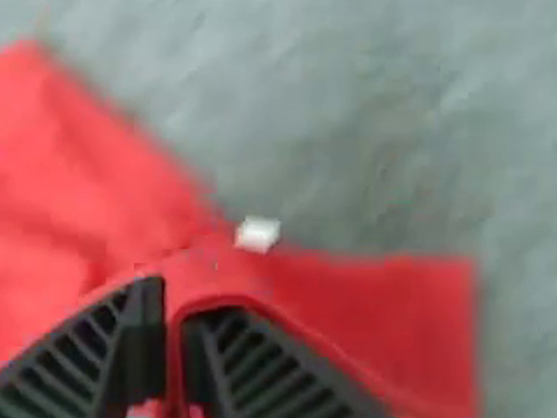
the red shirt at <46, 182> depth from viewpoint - 32.4 cm
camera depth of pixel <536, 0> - 33.8 cm
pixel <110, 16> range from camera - 36.6 cm
